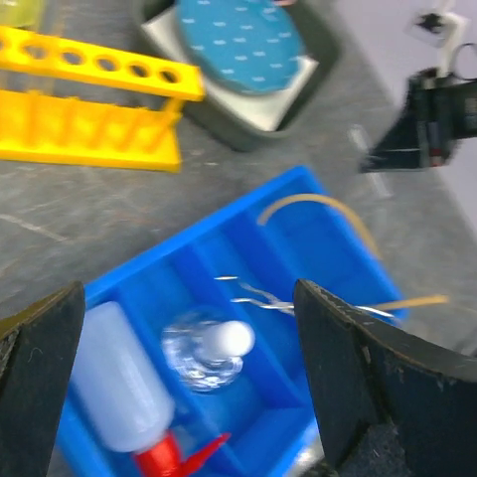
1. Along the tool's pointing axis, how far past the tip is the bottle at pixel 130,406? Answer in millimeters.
7 mm or so.
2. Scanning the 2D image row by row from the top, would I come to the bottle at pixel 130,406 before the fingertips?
No.
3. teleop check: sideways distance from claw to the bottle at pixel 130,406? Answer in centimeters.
Roughly 4.4 cm to the left.
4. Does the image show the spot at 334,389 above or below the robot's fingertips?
In the image, the spot at 334,389 is below the robot's fingertips.
